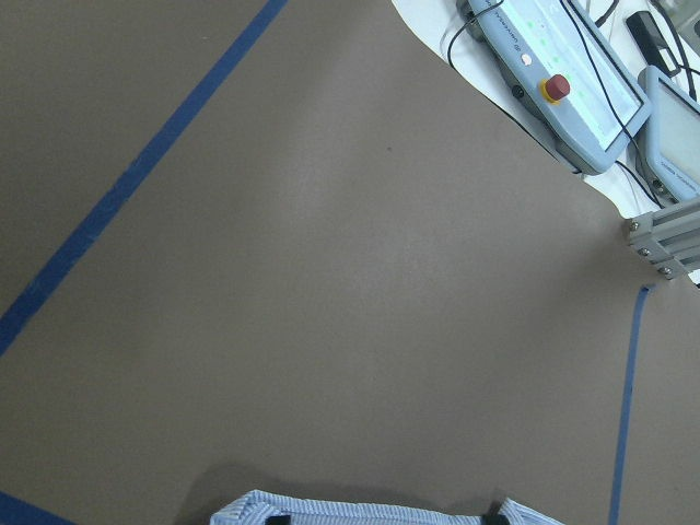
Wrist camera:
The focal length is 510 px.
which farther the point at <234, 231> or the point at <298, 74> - The point at <298, 74>
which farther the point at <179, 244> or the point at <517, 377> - The point at <517, 377>
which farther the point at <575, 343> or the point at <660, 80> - The point at <660, 80>
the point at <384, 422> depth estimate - 12 in
